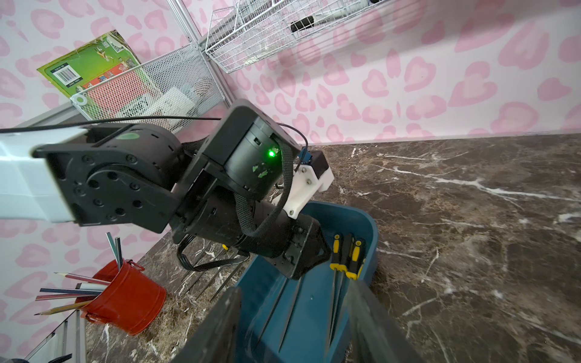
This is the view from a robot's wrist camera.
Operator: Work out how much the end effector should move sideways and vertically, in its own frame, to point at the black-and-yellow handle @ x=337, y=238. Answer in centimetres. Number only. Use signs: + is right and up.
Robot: (7.7, -14.5)
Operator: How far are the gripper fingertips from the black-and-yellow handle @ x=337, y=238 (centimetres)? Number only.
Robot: 26.4
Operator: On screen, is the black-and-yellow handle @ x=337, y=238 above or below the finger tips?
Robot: above
